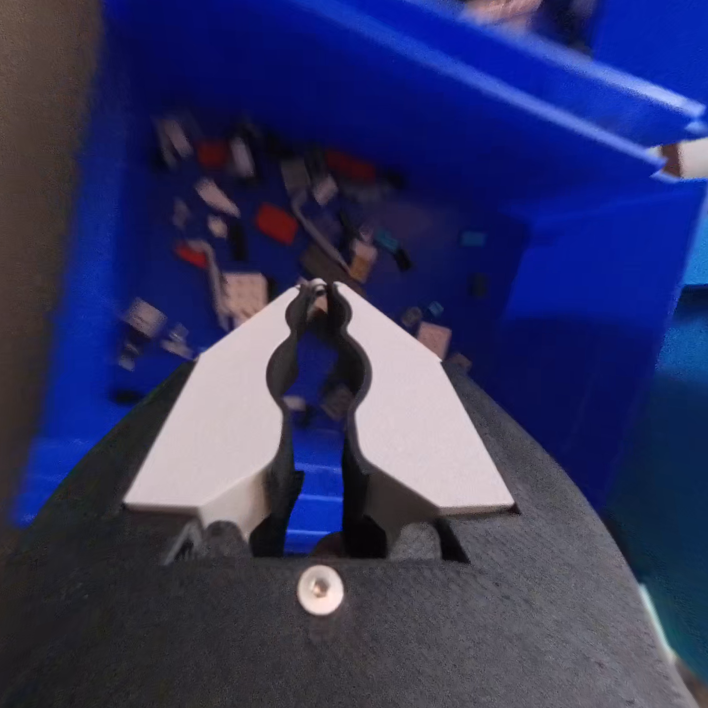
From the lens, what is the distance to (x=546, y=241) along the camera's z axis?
0.28 meters

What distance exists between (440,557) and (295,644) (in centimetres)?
2.6

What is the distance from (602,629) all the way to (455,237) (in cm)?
25.0

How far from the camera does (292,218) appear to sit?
233mm

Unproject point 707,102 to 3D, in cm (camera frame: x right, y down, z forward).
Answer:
(18.3, -13.3, 20.7)

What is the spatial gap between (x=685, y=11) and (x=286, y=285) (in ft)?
0.90

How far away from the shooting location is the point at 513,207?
26.8cm

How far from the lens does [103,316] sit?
183 millimetres

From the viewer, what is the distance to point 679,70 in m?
0.22

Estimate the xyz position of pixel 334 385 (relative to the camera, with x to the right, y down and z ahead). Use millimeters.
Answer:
(-16, 20, 271)

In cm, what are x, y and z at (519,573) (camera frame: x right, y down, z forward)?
(2.4, 3.2, 6.2)

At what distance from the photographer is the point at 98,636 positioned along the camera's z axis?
46 mm

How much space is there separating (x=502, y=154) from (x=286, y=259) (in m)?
0.14

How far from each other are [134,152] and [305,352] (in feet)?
0.49

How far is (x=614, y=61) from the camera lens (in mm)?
254

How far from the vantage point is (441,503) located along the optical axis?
0.07 meters

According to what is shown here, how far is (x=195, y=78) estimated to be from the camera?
0.583 ft

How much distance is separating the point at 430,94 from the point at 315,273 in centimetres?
11.8
